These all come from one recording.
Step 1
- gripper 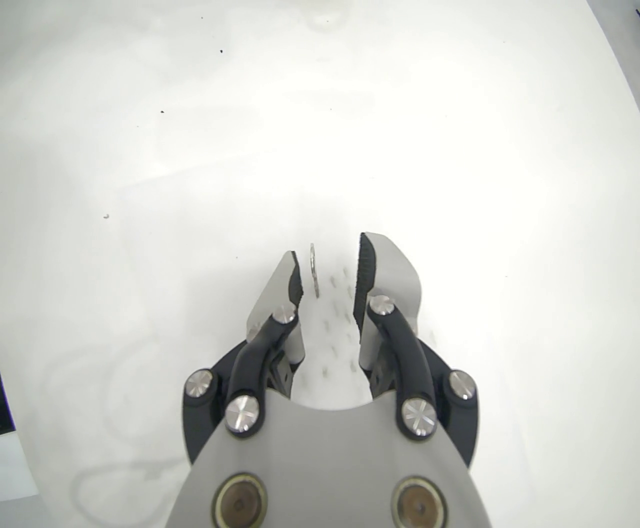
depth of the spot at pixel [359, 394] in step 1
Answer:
14.1 centimeters
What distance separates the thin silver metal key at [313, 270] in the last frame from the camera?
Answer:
14.6 centimeters
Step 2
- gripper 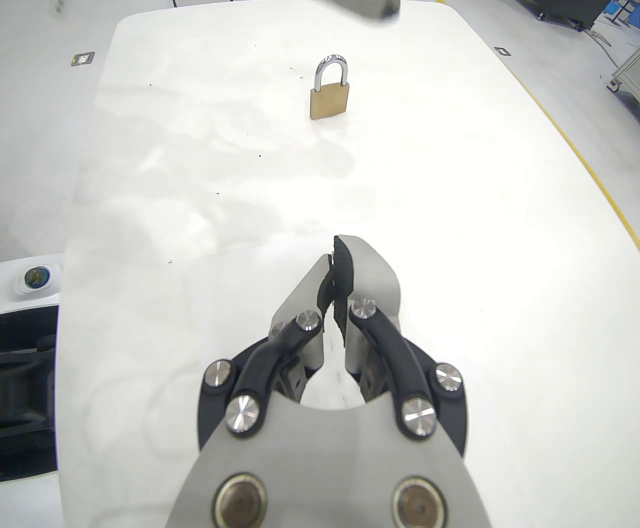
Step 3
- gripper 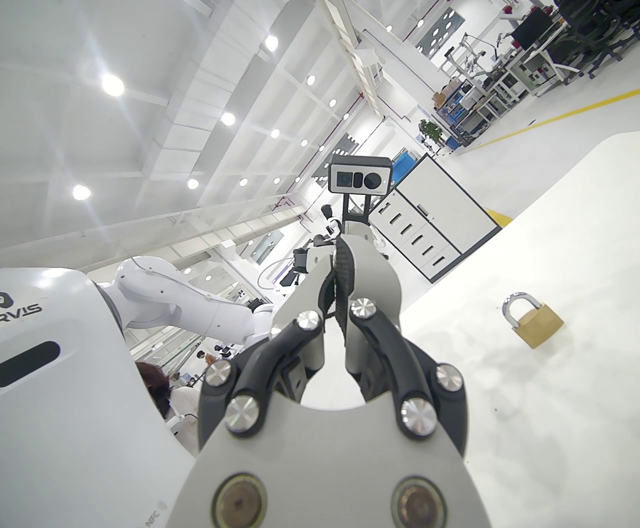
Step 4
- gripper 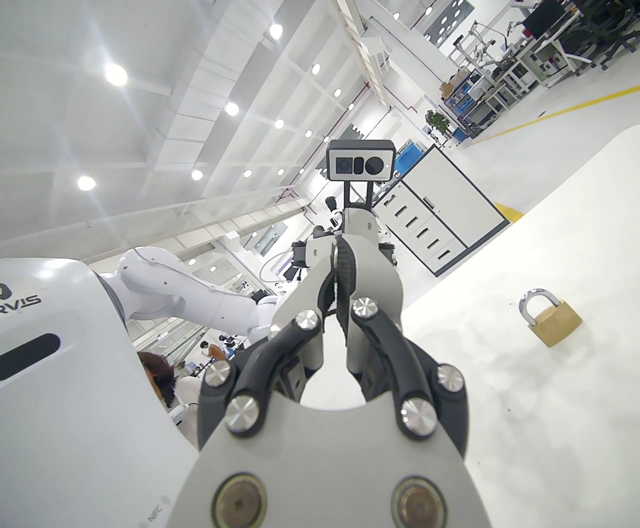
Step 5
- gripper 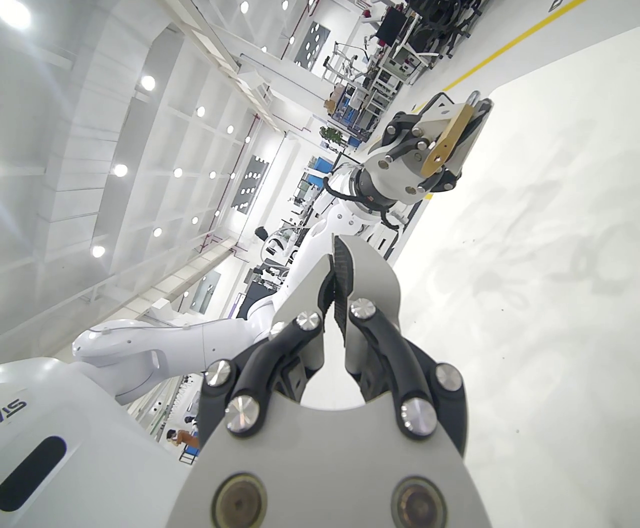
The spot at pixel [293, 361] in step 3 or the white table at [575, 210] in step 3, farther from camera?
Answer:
The white table at [575, 210] in step 3
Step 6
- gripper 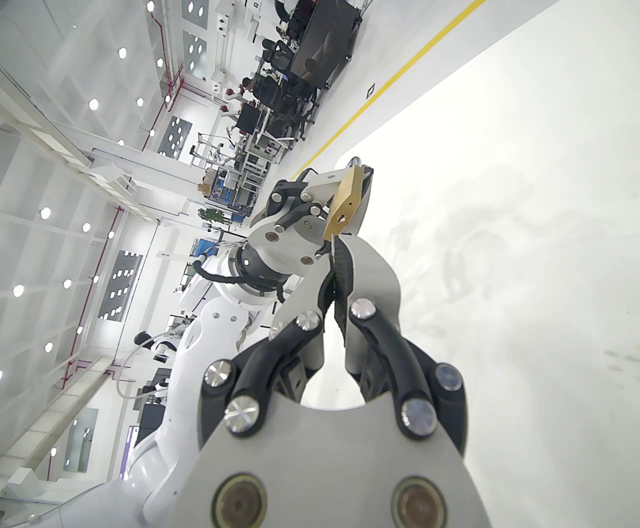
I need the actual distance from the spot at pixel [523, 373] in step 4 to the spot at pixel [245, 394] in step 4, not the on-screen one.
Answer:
30.0 centimeters
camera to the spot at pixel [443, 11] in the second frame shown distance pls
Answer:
43.0 centimeters
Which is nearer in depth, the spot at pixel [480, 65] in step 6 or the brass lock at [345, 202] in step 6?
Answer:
The brass lock at [345, 202] in step 6
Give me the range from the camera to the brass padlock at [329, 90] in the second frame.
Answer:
25.3 centimeters
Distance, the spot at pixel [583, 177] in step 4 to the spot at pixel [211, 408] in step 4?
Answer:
59.7 centimeters
